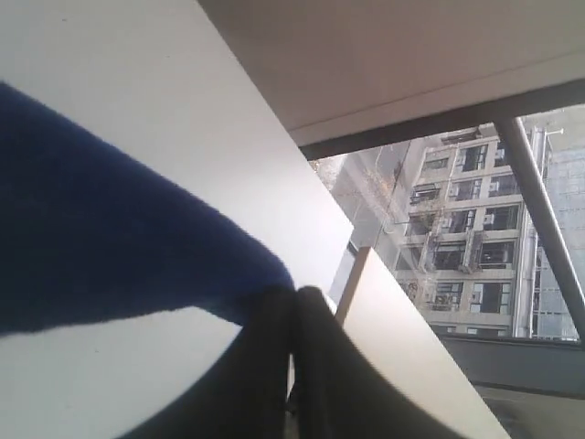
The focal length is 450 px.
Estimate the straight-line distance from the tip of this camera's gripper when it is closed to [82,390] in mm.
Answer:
363

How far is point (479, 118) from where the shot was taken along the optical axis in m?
1.066

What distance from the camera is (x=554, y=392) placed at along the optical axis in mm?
2051

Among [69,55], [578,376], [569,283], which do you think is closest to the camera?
[69,55]

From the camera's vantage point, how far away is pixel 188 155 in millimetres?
518

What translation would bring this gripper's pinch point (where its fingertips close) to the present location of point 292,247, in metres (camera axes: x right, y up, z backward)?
(0.002, -0.035, -0.518)

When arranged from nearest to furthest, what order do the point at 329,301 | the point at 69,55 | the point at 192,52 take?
the point at 69,55 → the point at 192,52 → the point at 329,301

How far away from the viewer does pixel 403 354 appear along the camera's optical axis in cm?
86.3

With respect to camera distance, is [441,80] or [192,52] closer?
[192,52]

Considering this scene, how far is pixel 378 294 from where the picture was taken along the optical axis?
32.50 inches

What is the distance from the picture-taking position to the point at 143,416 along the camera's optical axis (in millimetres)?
442

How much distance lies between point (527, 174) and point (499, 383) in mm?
1430

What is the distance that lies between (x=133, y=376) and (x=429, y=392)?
0.681m

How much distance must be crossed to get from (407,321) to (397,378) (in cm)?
11.0

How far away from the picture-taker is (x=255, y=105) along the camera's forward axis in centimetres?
61.3

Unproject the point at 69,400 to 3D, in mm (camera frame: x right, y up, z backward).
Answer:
(-192, -173, -392)

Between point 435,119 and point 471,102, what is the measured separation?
94 mm

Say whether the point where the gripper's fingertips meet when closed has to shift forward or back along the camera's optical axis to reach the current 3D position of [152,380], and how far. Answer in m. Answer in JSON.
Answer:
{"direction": "forward", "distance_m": 0.333}

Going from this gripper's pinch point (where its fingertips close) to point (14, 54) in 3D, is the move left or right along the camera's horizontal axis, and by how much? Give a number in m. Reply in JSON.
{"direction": "left", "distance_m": 0.236}

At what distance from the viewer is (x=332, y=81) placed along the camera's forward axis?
3.410 feet

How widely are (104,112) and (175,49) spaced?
0.125 meters

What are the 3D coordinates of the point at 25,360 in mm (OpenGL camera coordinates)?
(-217, -131, -371)

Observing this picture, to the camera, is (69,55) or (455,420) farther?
(455,420)

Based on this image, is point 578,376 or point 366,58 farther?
point 578,376

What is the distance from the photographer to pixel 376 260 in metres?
0.832

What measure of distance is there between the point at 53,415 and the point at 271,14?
2.474 feet

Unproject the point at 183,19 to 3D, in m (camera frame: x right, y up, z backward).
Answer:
(-0.127, 0.212, -0.533)
